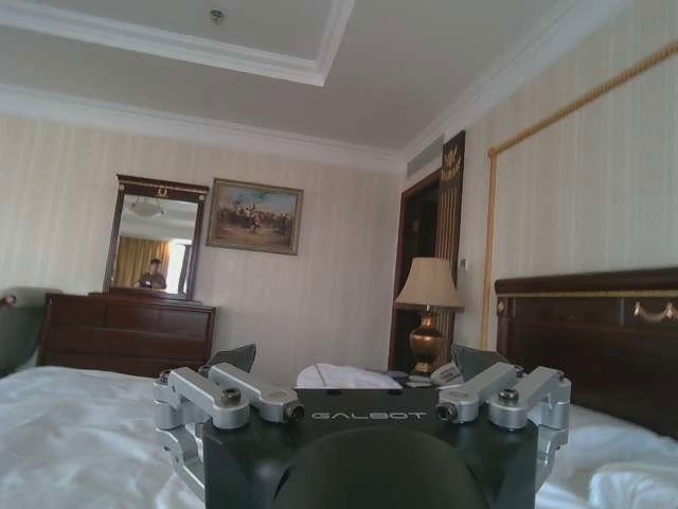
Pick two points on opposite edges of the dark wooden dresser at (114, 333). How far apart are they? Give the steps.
True span ≈ 114.9 cm
Edges: (43, 327), (211, 342)
Span in the image = √((211 - 43)² + (342 - 327)²) = 169 px
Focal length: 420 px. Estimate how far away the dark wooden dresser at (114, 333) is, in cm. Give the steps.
Distance from the camera = focal length × true span / span in the image = 420 × 114.9 / 169 = 285.6 cm
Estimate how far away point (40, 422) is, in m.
0.996
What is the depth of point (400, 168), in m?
4.083
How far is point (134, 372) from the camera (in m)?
2.974
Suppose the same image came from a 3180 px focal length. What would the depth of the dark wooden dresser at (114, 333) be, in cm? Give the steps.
Distance from the camera = focal length × true span / span in the image = 3180 × 114.9 / 169 = 2162.0 cm
